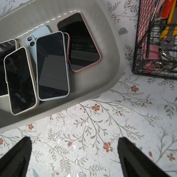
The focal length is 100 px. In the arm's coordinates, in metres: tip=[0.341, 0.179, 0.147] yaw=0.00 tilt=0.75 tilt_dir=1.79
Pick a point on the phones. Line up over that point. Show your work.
Phones: pixel (52, 65)
Spot straight below the gripper: (88, 125)
Error right in the image: about -0.080 m
Error up in the image: about 0.127 m
Image right, in the arm's axes = (cos(yaw), sin(yaw)) = (cos(0.00), sin(0.00)) = (1.000, 0.000)
Image up, in the arm's axes = (-sin(yaw), cos(yaw)) = (0.000, 1.000)
Move = error right * image right + error up * image up = -0.080 * (1.000, 0.000) + 0.127 * (0.000, 1.000) = (-0.080, 0.127) m
Goal = tip + move = (0.341, 0.179) + (-0.080, 0.127) = (0.261, 0.306) m
Length of the move = sqrt((-0.080)^2 + 0.127^2) = 0.150 m
Already lined up (within 0.02 m)? 0.150 >= 0.02, so no
